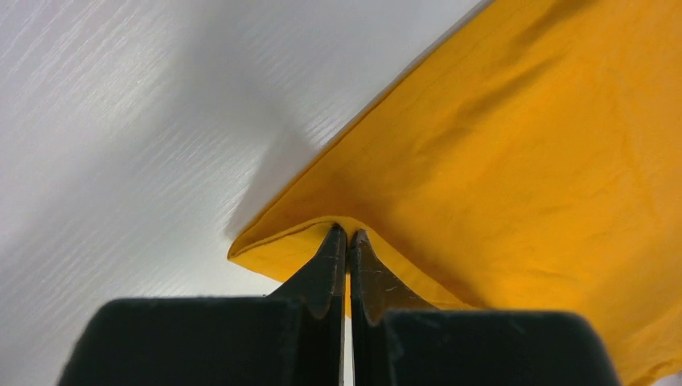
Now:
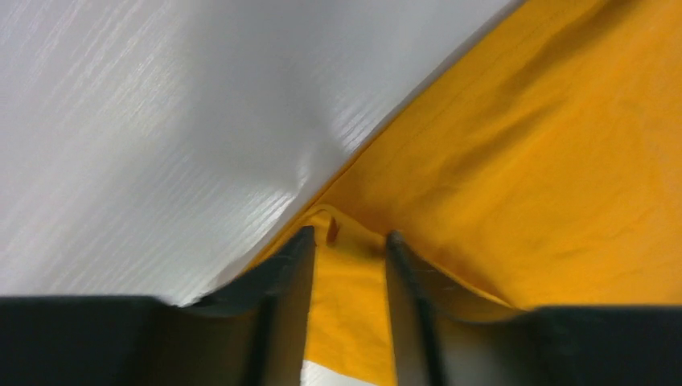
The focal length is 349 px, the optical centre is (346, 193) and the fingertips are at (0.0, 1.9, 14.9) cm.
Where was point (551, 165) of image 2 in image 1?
[546, 119]
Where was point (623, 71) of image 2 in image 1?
[610, 38]
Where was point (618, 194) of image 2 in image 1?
[597, 155]
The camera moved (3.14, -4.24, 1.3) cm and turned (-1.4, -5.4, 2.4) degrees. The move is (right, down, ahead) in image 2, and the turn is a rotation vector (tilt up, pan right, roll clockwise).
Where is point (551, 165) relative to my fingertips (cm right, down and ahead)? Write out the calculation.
Match in image 1: (546, 119)
Lens distortion: small
Without the rotation = (546, 119) rotated by (1.4, 5.4, -2.4) degrees = (590, 96)
Disparity in y = 96 - 165 = -69 px
Pixels from centre = 96 - 193 = -97 px
Depth = (focal length * move down - pixels from centre * move ahead) / disparity = (349 * (-4.24) - (-97) * 1.3) / (-69) = (-1479.76 - (-126.1)) / (-69) = -1353.66 / (-69) = 19.6 cm
Right of the camera = (x - centre x) * depth / focal length = (551 - 346) * 19.6 / 349 = 11.5 cm
Down from the camera = (y - centre y) * depth / focal length = (165 - 193) * 19.6 / 349 = -1.6 cm
From the fingertips = (right, down, depth) - fingertips = (11.5, -1.6, 19.6) - (0.0, 1.9, 14.9) = (11.5, -3.5, 4.7) cm
Between the fingers? no
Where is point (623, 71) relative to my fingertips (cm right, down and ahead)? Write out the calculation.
Match in image 1: (610, 38)
Lens distortion: small
Without the rotation = (610, 38) rotated by (1.4, 5.4, -2.4) degrees = (662, 2)
Disparity in y = 2 - 71 = -69 px
Pixels from centre = 2 - 193 = -191 px
Depth = (focal length * move down - pixels from centre * move ahead) / disparity = (349 * (-4.24) - (-191) * 1.3) / (-69) = (-1479.76 - (-248.3)) / (-69) = -1231.46 / (-69) = 17.8 cm
Right of the camera ≈ 14.4 cm
Down from the camera ≈ -6.3 cm
From the fingertips = (right, down, depth) - fingertips = (14.4, -6.3, 17.8) - (0.0, 1.9, 14.9) = (14.4, -8.2, 2.9) cm
Between the fingers? no
